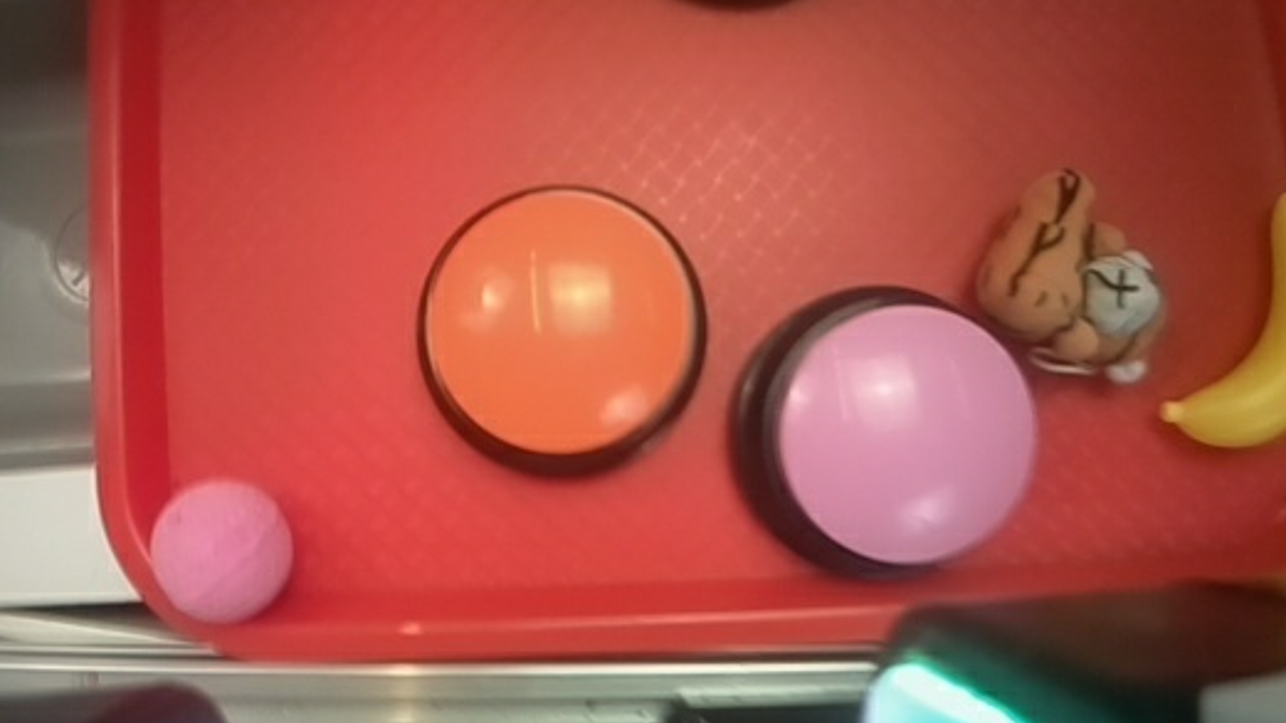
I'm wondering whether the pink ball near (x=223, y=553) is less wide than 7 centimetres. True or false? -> true
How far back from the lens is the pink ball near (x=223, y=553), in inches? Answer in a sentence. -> The pink ball near (x=223, y=553) sits 9.3 inches from the camera.
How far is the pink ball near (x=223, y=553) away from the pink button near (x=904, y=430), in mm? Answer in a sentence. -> distance from the pink ball near (x=223, y=553) to the pink button near (x=904, y=430) is roughly 198 millimetres
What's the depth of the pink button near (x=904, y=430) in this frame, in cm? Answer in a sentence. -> The camera is separated from the pink button near (x=904, y=430) by 22.4 centimetres.
